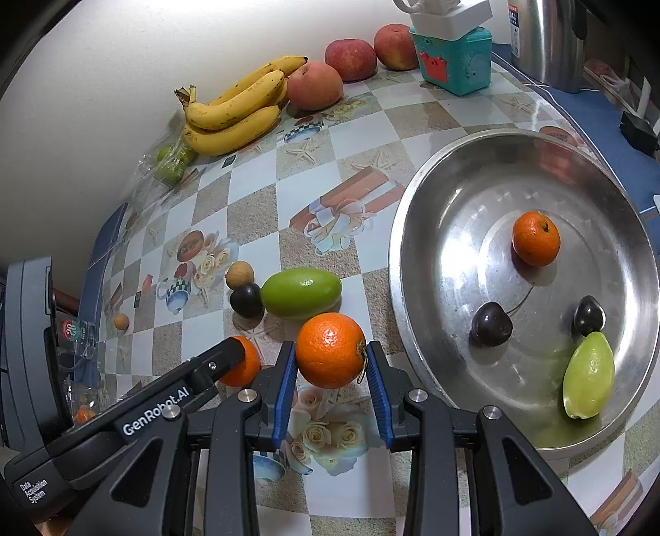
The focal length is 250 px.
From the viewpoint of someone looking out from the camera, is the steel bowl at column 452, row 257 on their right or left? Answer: right
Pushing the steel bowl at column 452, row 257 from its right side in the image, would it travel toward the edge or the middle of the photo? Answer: the middle
